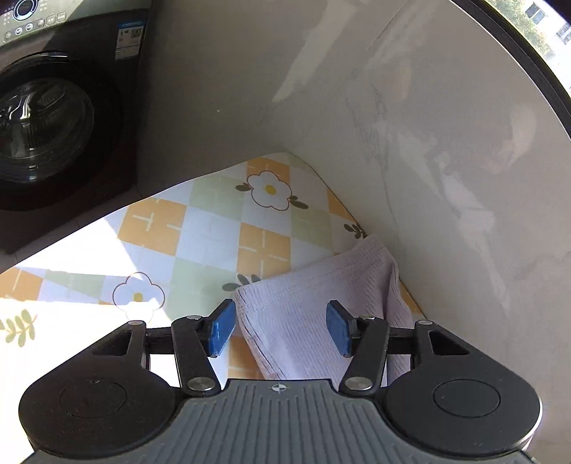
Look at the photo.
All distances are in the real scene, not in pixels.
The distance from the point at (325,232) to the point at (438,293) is 7 inches.
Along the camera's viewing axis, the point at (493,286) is 9 inches out.
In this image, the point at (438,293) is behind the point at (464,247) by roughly 2 inches.
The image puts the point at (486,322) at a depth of 10 inches.
